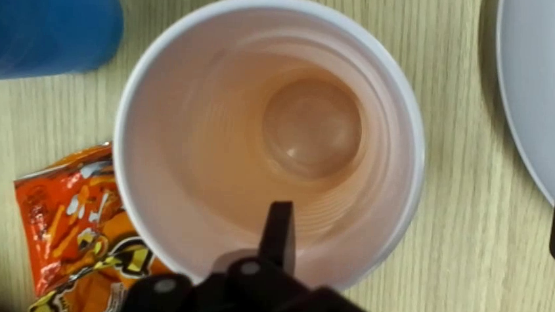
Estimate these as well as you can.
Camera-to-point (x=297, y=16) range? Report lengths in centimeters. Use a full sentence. In this image, the depth of point (x=297, y=16) is roughly 13.8cm.
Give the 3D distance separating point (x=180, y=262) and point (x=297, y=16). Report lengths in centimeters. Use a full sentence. The distance separating point (x=180, y=262) and point (x=297, y=16) is roughly 8.2cm.
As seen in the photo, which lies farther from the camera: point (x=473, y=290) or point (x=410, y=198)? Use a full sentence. Measured from the camera, the farther of point (x=473, y=290) and point (x=410, y=198) is point (x=473, y=290).
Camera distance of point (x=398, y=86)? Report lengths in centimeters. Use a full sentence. Point (x=398, y=86) sits 13.8cm from the camera.
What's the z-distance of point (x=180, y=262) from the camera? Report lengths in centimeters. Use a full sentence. The distance from the camera to point (x=180, y=262) is 15.3cm.
